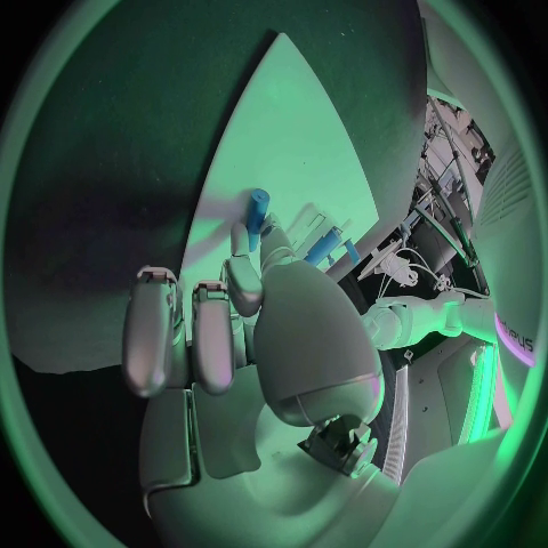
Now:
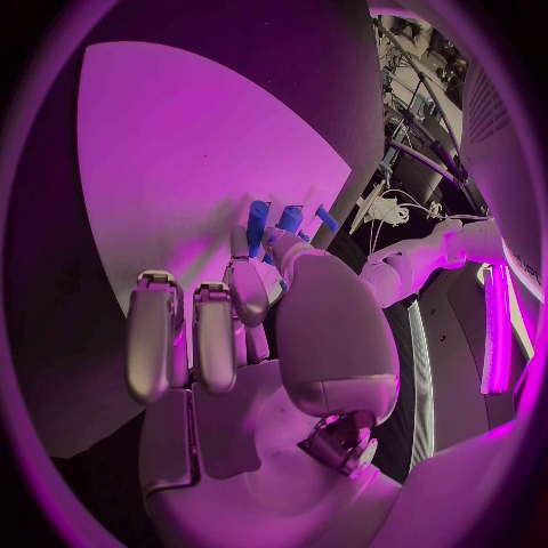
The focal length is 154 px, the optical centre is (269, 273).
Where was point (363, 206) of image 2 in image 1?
[377, 257]
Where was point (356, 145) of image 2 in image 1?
[388, 199]
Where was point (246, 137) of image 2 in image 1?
[329, 163]
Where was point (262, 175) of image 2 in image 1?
[325, 194]
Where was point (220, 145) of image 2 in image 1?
[315, 160]
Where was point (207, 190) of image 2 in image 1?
[294, 185]
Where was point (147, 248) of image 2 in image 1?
[239, 202]
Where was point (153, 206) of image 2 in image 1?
[261, 173]
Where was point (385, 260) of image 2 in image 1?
[390, 307]
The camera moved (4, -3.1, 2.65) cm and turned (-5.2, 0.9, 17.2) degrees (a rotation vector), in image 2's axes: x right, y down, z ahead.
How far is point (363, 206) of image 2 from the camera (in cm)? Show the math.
Same point in image 1: (377, 257)
Lens distortion: too large to triangulate
Estimated depth ≈ 141.6 cm
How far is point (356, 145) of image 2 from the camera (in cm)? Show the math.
Same point in image 1: (388, 199)
Lens distortion: too large to triangulate
Estimated depth ≈ 22.3 cm
